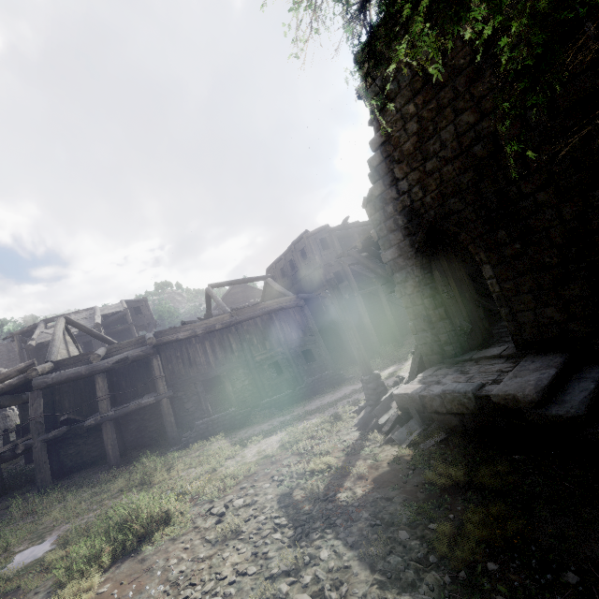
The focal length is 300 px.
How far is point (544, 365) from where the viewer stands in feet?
20.8

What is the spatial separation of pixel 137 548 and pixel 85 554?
0.85 metres

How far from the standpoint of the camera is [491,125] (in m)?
6.86

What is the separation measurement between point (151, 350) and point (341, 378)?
9810 millimetres

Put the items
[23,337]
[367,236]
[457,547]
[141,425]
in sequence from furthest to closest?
[23,337] → [141,425] → [367,236] → [457,547]

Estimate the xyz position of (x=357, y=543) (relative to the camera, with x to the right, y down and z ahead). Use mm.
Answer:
(850, 3600, 4422)

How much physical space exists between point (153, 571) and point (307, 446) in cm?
439

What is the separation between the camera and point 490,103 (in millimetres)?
6770

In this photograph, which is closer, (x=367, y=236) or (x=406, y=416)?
(x=406, y=416)

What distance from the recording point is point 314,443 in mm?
8867

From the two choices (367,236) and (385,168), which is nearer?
(385,168)

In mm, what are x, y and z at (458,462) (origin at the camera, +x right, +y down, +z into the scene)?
(2874, 2959, 5426)

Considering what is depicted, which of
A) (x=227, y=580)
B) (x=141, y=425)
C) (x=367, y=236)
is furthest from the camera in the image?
(x=141, y=425)

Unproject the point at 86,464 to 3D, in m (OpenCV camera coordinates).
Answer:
(-9.75, 7.56, 13.71)

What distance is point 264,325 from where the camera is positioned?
1902cm

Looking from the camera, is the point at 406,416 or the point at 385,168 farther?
the point at 385,168

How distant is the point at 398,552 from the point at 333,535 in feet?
3.50

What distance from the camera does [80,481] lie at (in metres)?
11.1

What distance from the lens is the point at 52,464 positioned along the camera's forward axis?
1326 centimetres

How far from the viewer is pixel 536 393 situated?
17.7ft

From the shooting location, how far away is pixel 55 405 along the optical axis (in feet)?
45.9

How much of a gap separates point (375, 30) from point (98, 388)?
1517 cm

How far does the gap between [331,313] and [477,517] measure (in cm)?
1721
